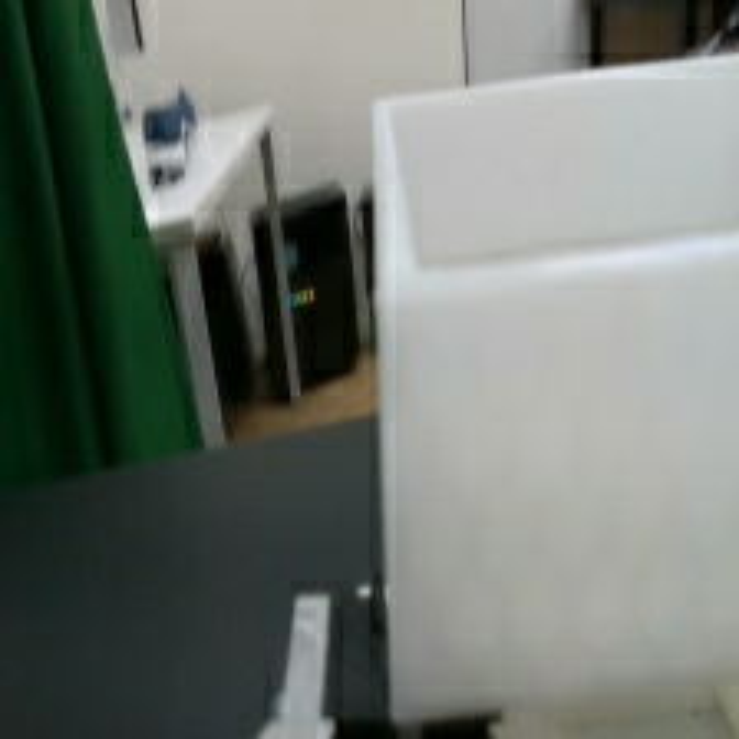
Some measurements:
how far away is point 219,282 from the camera in this shot
a) 2.033 metres
b) 1.228 metres
c) 3.364 metres
d) 0.742 metres
=> a) 2.033 metres
how far away is point 334,338 from the camera in this shot
a) 3.201 metres
b) 2.043 metres
=> b) 2.043 metres
how far away is point 506,34 from the camera in this shot
a) 1.852 metres
b) 1.316 metres
c) 0.664 metres
d) 0.935 metres
=> a) 1.852 metres
how far away is point 239,552 from the camera in this shot
a) 0.526 metres
b) 0.281 metres
=> b) 0.281 metres
how far away is point 143,628 from the camera in this shot
a) 0.257 metres
b) 0.025 metres
c) 0.118 metres
d) 0.054 metres
=> a) 0.257 metres
how far away is point 103,618 from the camera in this shot
a) 0.457 metres
b) 0.267 metres
c) 0.782 metres
d) 1.337 metres
=> b) 0.267 metres
What's the depth to point 74,592?
a) 0.139 metres
b) 0.067 metres
c) 0.286 metres
d) 0.033 metres
=> c) 0.286 metres
What is the Euclidean distance between point 143,628 and point 334,338?
a) 1.791 metres
b) 0.823 metres
c) 3.898 metres
=> a) 1.791 metres
